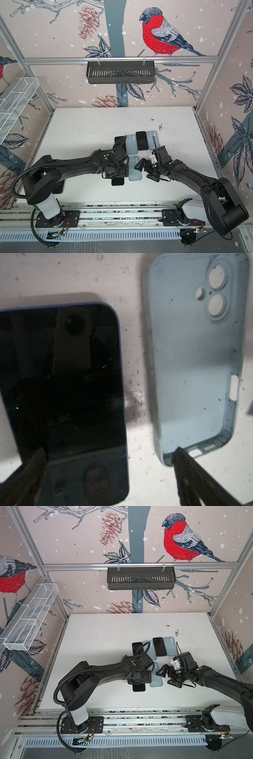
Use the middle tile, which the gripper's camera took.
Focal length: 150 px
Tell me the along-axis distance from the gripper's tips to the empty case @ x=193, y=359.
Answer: approx. 1.8 inches
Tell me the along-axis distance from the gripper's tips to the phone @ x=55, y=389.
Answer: approx. 0.7 inches
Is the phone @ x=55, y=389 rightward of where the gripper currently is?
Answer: nope
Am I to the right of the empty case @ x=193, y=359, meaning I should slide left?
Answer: nope
